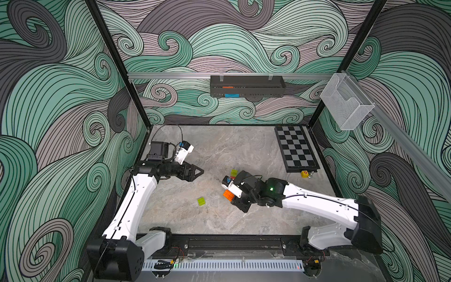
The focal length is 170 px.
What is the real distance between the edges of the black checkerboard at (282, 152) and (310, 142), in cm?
20.3
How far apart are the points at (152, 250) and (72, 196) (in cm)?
37.4
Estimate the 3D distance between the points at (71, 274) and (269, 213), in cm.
83.4
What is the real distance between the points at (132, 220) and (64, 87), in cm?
54.7
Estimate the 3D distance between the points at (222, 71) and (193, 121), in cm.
43.0
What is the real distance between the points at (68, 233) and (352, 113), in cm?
123.3
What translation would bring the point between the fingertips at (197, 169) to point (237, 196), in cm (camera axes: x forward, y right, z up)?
-10.1, 17.0, -8.7
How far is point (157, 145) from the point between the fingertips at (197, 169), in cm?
22.6
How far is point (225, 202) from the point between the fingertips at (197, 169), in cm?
26.2
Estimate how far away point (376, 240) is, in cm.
39.4
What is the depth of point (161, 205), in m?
0.871
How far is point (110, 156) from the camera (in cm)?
86.1
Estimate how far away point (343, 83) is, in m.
0.904
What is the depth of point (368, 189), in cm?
79.5
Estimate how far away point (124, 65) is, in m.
0.936
